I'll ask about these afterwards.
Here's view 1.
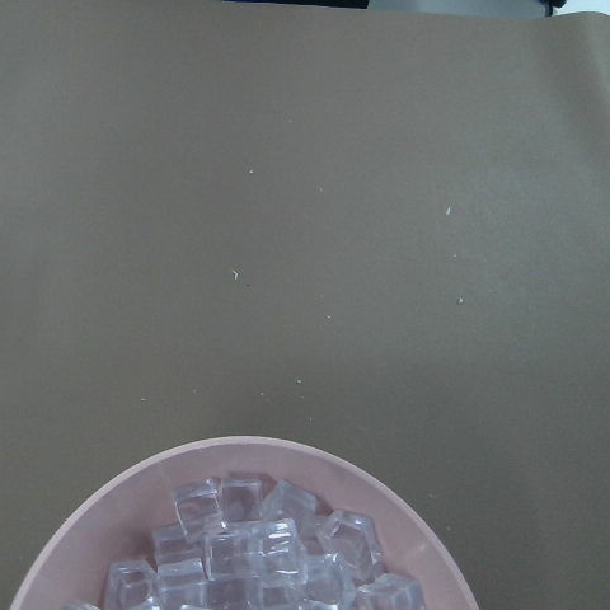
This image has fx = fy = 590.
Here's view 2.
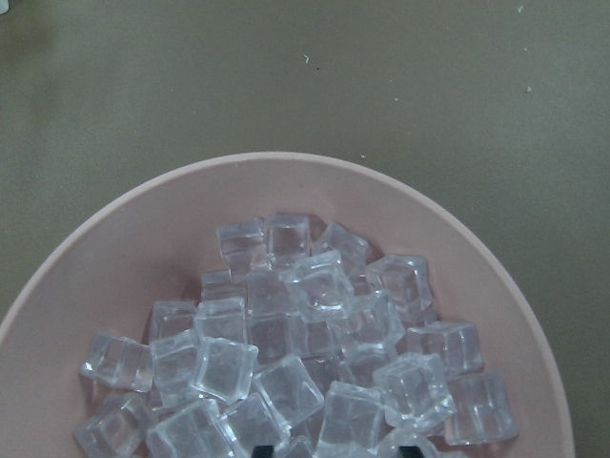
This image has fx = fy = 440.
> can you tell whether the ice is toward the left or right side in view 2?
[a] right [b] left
b
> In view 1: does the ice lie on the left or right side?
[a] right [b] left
b
